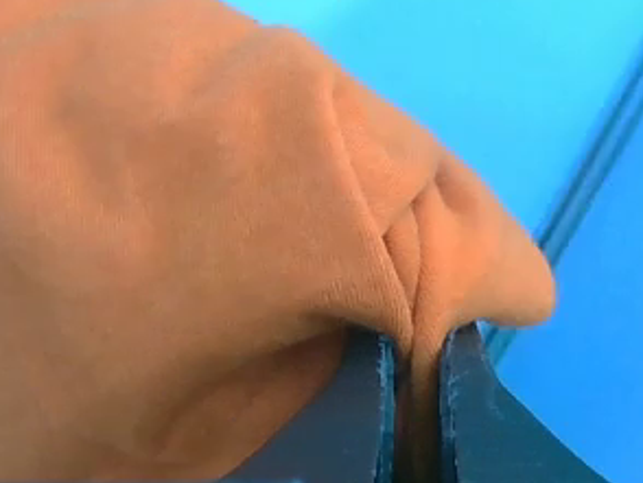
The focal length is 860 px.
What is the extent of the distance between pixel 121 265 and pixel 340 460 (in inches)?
2.07

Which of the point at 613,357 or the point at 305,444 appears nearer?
the point at 305,444

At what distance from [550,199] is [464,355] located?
792 millimetres

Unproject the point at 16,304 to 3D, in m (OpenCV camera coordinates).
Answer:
(-0.044, 0.009, 0.130)

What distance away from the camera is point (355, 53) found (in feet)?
1.80

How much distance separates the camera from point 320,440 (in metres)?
0.09

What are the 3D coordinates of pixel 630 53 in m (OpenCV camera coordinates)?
(0.299, -0.182, 0.792)

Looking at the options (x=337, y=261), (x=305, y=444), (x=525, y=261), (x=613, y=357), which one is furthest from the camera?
(x=613, y=357)

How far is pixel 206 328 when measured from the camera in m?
0.12

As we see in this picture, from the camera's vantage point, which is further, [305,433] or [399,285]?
[399,285]

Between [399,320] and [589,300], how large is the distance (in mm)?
846

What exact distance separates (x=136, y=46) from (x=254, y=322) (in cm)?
4.6

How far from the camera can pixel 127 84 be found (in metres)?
0.13

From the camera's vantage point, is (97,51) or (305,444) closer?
(305,444)

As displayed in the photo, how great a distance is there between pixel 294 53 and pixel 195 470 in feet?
0.21

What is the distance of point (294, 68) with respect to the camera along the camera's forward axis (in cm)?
12.4

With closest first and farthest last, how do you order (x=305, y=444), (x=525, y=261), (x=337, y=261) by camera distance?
1. (x=305, y=444)
2. (x=337, y=261)
3. (x=525, y=261)

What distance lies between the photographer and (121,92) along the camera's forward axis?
0.422 feet

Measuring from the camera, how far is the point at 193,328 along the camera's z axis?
121 mm

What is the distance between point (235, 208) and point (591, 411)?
34.85 inches

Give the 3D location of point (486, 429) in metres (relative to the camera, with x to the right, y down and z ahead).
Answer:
(0.018, 0.020, 0.092)

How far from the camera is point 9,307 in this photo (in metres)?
0.13

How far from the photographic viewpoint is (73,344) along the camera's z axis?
0.417 ft
